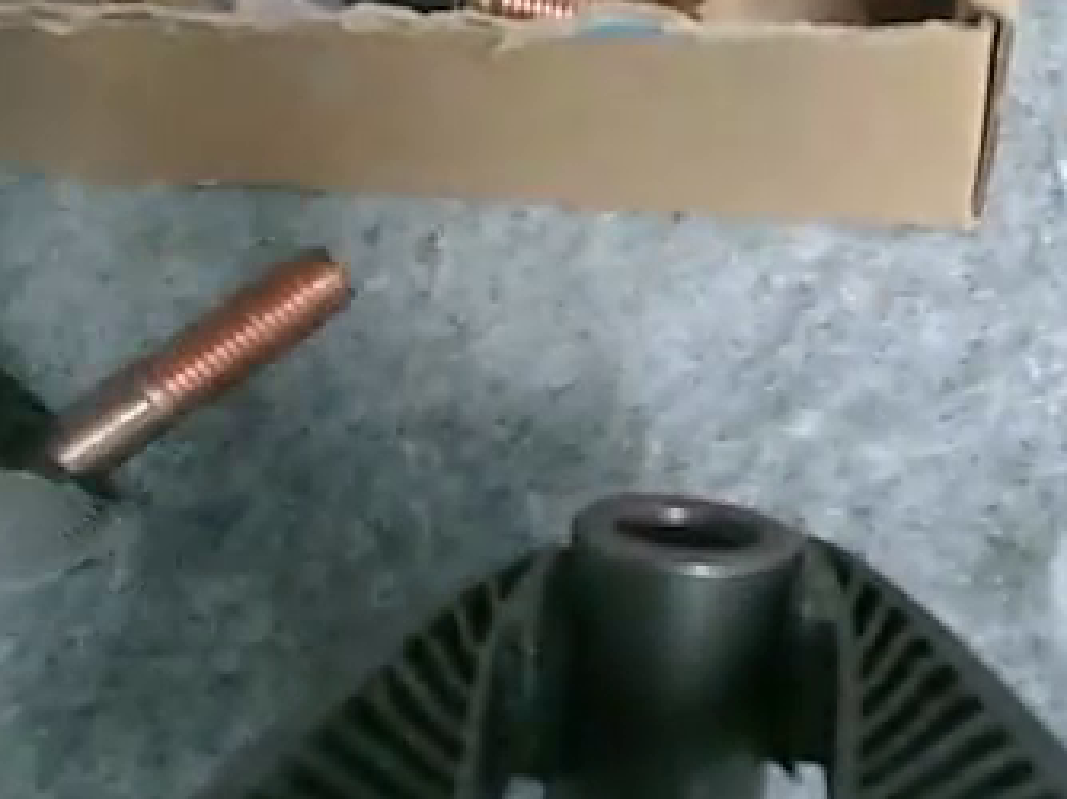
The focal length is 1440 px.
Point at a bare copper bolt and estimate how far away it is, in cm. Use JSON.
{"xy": [285, 305], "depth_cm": 19.3}
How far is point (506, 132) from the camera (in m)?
0.184
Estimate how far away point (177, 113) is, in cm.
19.2
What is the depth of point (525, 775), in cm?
11.4
